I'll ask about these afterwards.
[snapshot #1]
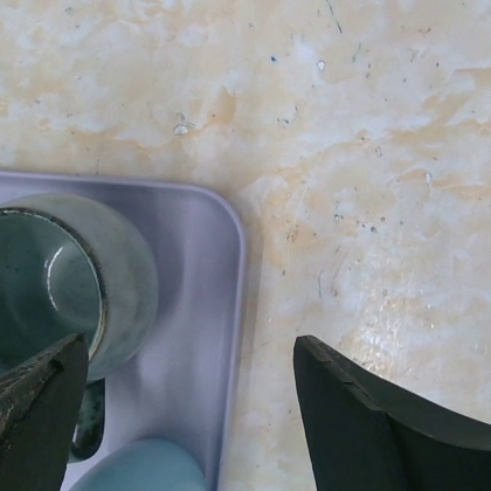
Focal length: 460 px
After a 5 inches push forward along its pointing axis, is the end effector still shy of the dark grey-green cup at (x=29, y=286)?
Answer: no
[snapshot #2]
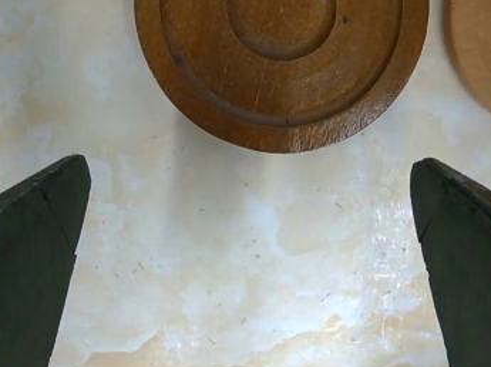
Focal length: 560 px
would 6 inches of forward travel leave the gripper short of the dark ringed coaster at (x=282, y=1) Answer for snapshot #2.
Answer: no
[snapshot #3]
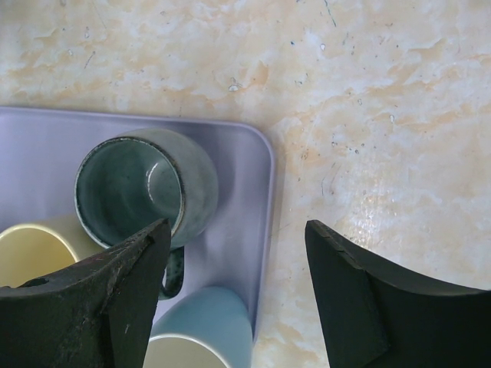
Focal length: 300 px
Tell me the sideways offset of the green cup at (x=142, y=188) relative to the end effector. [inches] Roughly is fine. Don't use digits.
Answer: left: four inches
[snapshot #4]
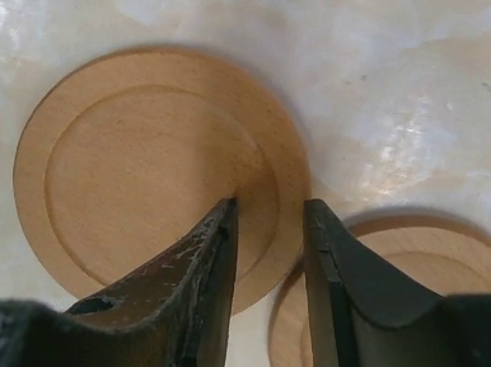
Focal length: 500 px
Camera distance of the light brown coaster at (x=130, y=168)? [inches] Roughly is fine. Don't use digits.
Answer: six inches
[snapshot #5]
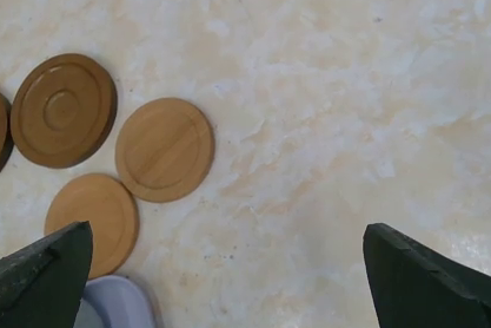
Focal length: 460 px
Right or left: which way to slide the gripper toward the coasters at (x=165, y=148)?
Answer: left
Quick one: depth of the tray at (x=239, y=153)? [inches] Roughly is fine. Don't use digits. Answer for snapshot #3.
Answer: eleven inches
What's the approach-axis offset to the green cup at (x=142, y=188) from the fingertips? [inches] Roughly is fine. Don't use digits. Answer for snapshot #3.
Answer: four inches
